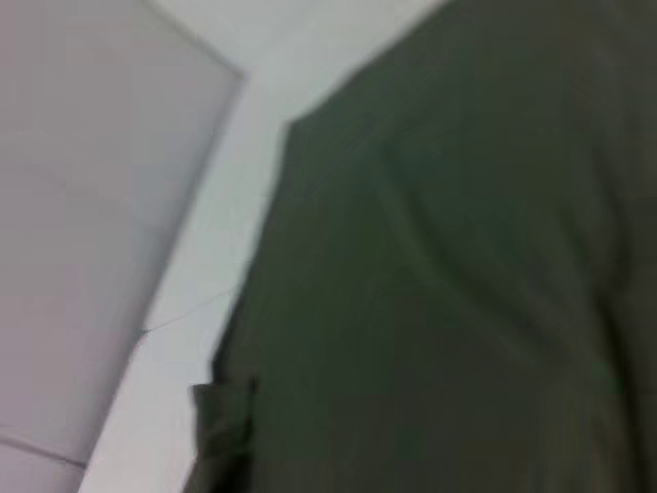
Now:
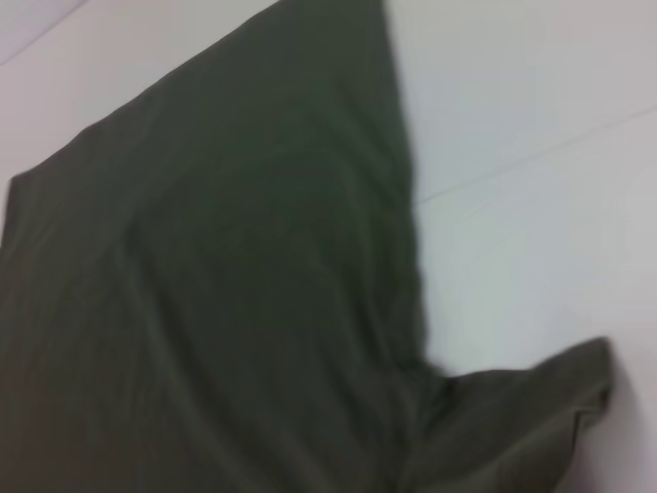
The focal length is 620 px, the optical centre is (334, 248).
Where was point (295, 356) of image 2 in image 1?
[525, 216]
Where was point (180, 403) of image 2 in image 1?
[419, 268]
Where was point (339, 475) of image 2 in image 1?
[567, 302]
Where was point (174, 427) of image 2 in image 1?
[414, 287]
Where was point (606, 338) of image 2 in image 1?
out of view
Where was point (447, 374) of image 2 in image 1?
out of view
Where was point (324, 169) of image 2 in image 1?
[558, 55]
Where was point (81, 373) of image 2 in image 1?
[336, 259]
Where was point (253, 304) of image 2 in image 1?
[485, 181]
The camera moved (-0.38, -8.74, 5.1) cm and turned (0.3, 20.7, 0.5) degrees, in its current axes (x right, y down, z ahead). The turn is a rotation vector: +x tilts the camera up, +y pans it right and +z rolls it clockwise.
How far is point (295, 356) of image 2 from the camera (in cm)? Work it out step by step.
In image 1: (525, 216)
Lens distortion: small
Corrected for the turn = (525, 216) rotated by (-0.3, -20.7, -0.5) degrees = (295, 220)
Parallax in y = 220 − 356 = -136 px
Pixels from centre = 220 − 248 = -28 px
Depth = (focal length × move down − pixels from centre × move ahead) ÷ parallax = (620 × (-8.74) − (-28) × 5.1) ÷ (-136) = (-5418.8 − (-142.8)) ÷ (-136) = -5276 ÷ (-136) = 38.8 cm
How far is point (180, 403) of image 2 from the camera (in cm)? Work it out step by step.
In image 1: (419, 268)
Lens distortion: small
Corrected for the turn = (419, 268) rotated by (-0.3, -20.7, -0.5) degrees = (192, 272)
Parallax in y = 272 − 403 = -131 px
Pixels from centre = 272 − 248 = 24 px
Depth = (focal length × move down − pixels from centre × move ahead) ÷ parallax = (620 × (-8.74) − 24 × 5.1) ÷ (-131) = (-5418.8 − 122.4) ÷ (-131) = -5541.2 ÷ (-131) = 42.3 cm
